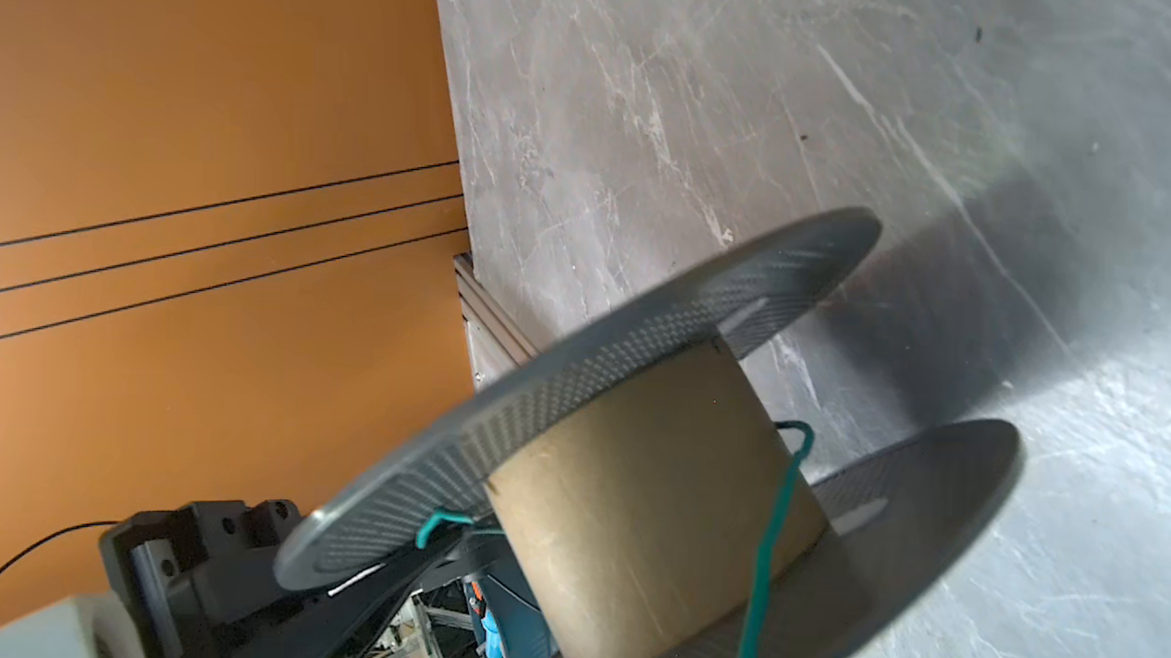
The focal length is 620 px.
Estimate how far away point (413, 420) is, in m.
0.799
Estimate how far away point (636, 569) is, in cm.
15.5
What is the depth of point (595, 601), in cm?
16.1
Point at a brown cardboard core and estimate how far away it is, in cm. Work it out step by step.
Position in the image: (634, 502)
Endpoints: (529, 582), (781, 439)
Span in pixels = √((781 - 529)² + (582 - 439)²) = 290 px
True span ≈ 7.9 cm
Distance = focal length × true span / span in pixels = 620 × 7.9 / 290 = 16.9 cm
